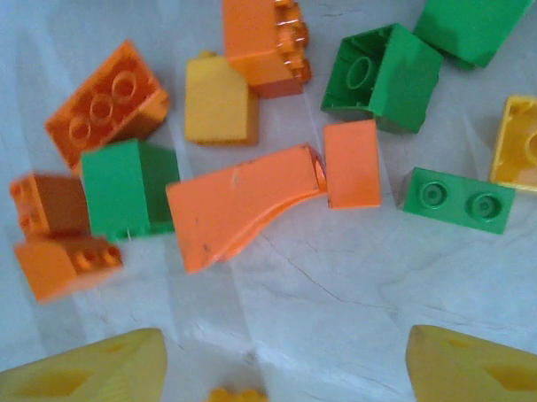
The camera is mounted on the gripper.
Query: Would the centre of the photo get closer to the small yellow lego at column 530, row 154 if the small yellow lego at column 530, row 154 were nudged slightly rightward?
Result: no
Query: Suppose each object is pasted where the other one was. Is the small yellow lego at column 530, row 154 now to the right or left of the yellow brick at column 221, row 104?
Result: left
